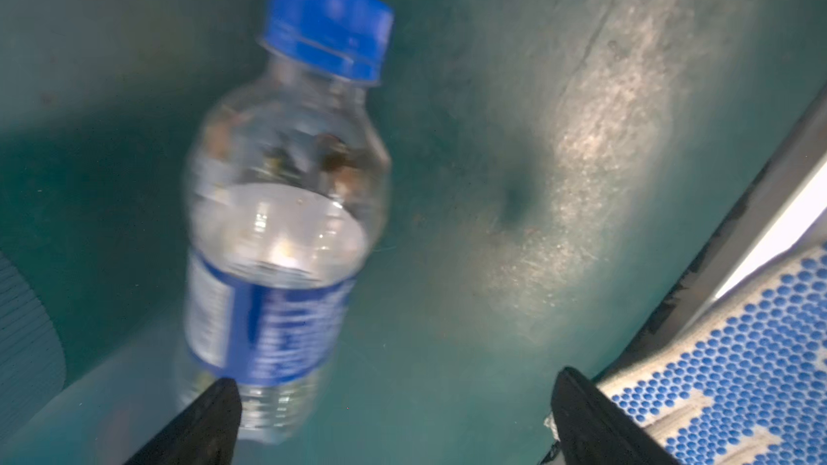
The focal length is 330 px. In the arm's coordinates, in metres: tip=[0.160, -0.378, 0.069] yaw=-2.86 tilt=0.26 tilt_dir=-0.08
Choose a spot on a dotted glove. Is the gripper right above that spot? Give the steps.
Dotted glove: at (752, 360)
Going straight down, the gripper lands at: (418, 271)
Error right in the image ≈ 0.128 m
Error up in the image ≈ -0.015 m
Image right, in the arm's axes = (cos(yaw), sin(yaw)) = (cos(-2.86), sin(-2.86)) = (-0.961, -0.278)
Image up, in the arm's axes = (-sin(yaw), cos(yaw)) = (0.278, -0.961)
Move = error right × image right + error up × image up = 0.128 × (-0.961, -0.278) + (-0.015) × (0.278, -0.961) = (-0.127, -0.021) m
Target = tip + move = (0.160, -0.378) + (-0.127, -0.021) = (0.033, -0.399) m
Distance to move = √((-0.127)² + (-0.021)²) = 0.129 m
Lined up (within 0.02 m)? 0.129 ≥ 0.02, so no
